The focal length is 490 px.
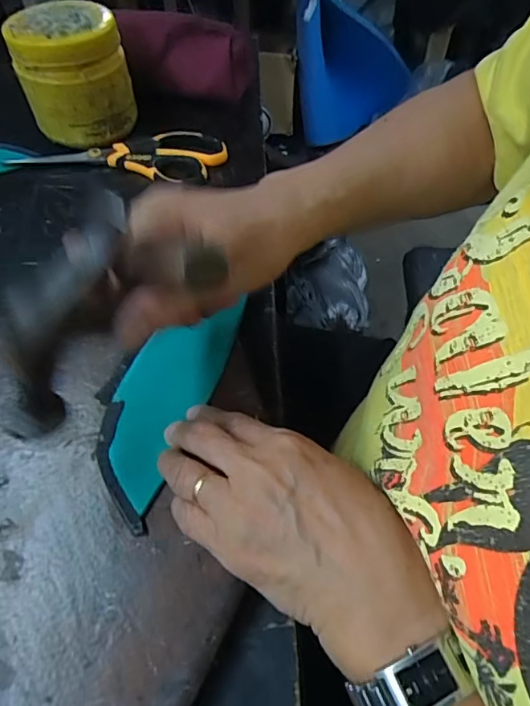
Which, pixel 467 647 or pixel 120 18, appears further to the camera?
pixel 120 18

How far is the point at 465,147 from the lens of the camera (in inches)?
11.89

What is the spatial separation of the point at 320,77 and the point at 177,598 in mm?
1666

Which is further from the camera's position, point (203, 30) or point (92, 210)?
point (203, 30)

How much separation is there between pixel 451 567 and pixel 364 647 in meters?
0.048

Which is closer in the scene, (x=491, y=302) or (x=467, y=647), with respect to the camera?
(x=467, y=647)

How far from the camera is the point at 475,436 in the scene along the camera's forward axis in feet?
0.632

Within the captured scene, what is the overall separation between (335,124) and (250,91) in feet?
4.105

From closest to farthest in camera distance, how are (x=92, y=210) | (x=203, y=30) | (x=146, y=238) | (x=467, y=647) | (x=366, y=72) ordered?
(x=467, y=647)
(x=146, y=238)
(x=92, y=210)
(x=203, y=30)
(x=366, y=72)

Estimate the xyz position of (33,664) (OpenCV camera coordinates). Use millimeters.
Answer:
(-108, 147, 243)

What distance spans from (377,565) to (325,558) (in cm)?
2.2

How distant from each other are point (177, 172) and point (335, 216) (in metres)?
0.250

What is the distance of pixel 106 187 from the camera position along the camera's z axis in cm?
47.8

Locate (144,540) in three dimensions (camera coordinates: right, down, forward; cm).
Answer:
(-6.4, 10.2, 27.5)

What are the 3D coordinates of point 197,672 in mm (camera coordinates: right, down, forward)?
(-31, 152, 238)

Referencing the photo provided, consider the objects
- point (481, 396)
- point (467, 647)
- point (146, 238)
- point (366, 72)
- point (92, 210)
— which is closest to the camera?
point (467, 647)

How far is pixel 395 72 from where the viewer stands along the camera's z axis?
1.634 metres

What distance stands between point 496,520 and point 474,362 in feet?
0.217

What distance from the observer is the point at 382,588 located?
196mm

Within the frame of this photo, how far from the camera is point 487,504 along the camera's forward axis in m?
0.170

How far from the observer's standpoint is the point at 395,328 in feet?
4.363

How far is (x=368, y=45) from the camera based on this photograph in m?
1.572

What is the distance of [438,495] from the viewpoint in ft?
0.654
